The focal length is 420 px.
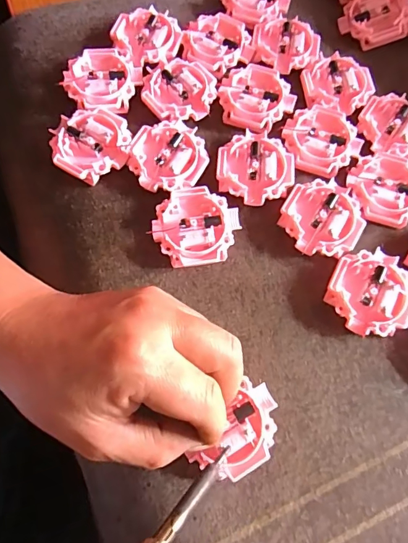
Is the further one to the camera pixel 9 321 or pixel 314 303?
pixel 314 303

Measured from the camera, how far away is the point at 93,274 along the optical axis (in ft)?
0.897

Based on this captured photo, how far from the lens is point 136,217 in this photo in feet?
0.919

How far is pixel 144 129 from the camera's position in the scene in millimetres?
286

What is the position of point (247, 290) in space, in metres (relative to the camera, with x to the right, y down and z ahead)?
(0.028, 0.012, 0.273)

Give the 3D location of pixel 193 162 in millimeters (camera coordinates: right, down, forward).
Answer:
(-7, -75, 281)

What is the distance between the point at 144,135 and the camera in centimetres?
28.6

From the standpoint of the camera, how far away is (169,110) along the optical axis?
29.2 cm

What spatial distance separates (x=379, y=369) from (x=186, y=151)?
0.618 ft

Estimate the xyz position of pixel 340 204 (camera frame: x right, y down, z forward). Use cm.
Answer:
(9.1, -4.5, 27.6)

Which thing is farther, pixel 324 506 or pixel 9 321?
pixel 324 506

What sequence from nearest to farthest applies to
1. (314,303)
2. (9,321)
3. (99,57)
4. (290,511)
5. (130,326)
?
(130,326) < (9,321) < (290,511) < (314,303) < (99,57)

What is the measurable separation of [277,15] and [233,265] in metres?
0.213

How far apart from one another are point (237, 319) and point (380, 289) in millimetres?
91

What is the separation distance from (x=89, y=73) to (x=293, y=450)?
0.285m

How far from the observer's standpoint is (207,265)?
27.5cm

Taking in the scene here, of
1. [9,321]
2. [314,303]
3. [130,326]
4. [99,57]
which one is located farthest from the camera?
[99,57]

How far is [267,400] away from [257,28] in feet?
0.916

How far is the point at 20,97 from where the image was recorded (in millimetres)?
312

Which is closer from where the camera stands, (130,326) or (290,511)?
(130,326)

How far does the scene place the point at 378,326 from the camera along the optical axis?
0.256 meters

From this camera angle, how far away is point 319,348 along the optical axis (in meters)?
0.265
